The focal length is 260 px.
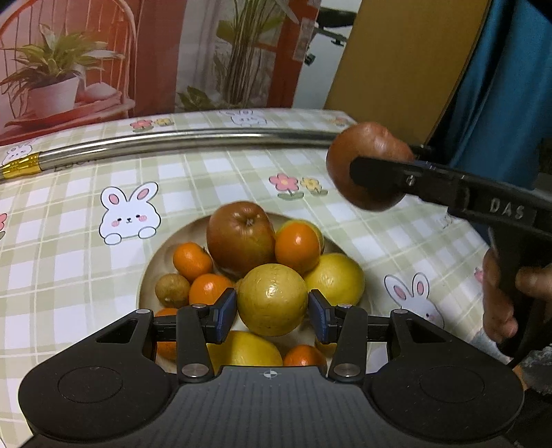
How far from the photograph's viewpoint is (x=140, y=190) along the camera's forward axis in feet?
0.87

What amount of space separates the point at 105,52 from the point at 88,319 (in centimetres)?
55.7

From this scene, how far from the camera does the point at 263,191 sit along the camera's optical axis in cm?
31.2

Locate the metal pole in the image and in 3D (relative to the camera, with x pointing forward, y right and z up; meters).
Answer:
[193,139], at (0.329, -0.108, 0.127)

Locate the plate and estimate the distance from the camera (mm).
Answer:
(152, 272), 181 mm

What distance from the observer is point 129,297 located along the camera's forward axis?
18.3cm

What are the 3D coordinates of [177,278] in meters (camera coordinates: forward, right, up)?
(0.176, -0.068, -0.035)

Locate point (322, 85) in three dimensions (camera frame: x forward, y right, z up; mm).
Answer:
(930, 213, 607)

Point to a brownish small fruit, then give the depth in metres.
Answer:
[171, 290], 0.170 metres

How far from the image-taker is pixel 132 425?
0.118ft

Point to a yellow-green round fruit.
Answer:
(273, 298)

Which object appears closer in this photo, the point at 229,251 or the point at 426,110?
the point at 229,251

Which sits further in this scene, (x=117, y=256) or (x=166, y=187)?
(x=166, y=187)

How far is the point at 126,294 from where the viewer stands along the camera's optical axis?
0.604 ft

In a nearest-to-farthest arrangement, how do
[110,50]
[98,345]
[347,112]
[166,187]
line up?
[98,345] < [166,187] < [110,50] < [347,112]

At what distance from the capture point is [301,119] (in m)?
0.51

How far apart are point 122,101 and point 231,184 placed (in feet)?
1.47

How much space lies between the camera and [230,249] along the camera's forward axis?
0.19m

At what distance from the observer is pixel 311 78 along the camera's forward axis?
2.925 ft

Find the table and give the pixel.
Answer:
(62, 262)

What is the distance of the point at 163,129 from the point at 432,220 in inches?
18.38

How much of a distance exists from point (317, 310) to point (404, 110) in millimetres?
633
